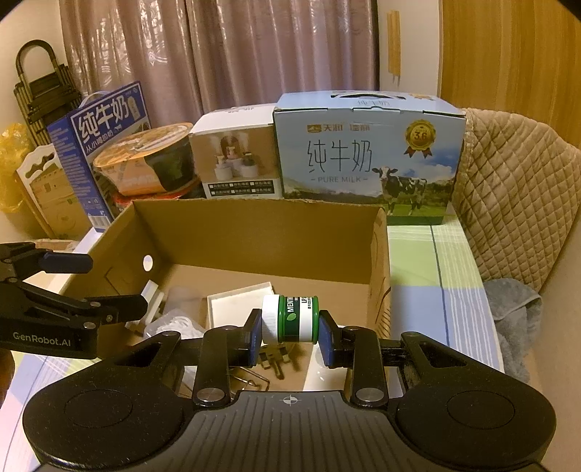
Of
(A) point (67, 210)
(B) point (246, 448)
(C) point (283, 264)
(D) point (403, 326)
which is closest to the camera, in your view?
(B) point (246, 448)

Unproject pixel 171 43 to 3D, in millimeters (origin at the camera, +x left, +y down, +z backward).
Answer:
(625, -1090, -1005)

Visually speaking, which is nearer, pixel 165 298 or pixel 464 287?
pixel 464 287

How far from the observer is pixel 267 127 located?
34.4 centimetres

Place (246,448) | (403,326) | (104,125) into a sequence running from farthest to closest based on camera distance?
1. (104,125)
2. (403,326)
3. (246,448)

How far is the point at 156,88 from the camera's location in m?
1.176

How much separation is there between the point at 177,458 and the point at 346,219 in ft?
0.892

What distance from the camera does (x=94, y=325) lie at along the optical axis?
0.114m

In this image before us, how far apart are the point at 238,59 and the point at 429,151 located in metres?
1.161

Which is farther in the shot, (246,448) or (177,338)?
(177,338)

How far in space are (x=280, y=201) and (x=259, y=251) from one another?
0.293 ft

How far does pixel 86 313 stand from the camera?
0.390 feet

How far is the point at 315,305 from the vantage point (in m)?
0.139

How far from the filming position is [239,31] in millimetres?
963

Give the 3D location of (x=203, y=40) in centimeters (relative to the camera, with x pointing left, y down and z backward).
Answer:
(41.1, -99.3, -94.7)

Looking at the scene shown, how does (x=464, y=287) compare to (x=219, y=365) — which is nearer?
(x=219, y=365)

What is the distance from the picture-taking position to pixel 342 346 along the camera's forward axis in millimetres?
94

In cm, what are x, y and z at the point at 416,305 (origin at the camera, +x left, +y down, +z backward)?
(-16.4, 7.0, -32.5)

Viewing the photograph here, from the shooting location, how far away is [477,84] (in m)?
0.348

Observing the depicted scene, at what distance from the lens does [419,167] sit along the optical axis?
1.163 feet

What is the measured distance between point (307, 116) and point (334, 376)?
0.315 metres

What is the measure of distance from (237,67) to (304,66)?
324 mm

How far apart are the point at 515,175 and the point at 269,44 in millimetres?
1158
